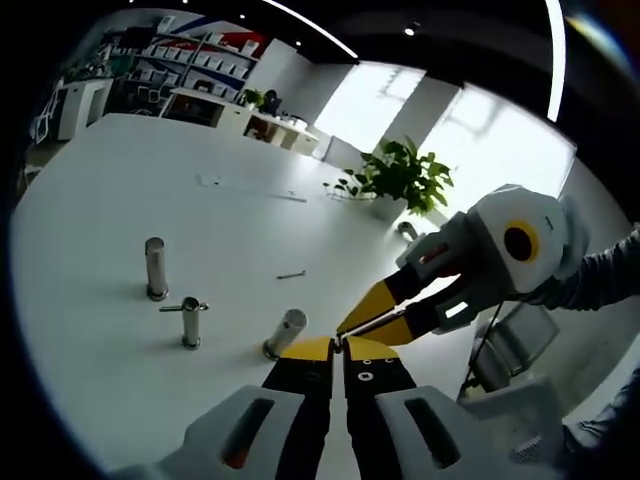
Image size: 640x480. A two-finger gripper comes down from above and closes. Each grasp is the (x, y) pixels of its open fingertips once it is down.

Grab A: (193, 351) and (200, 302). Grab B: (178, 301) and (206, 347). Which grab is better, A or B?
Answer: A

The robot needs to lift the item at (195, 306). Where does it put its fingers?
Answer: [[186, 349], [200, 301]]

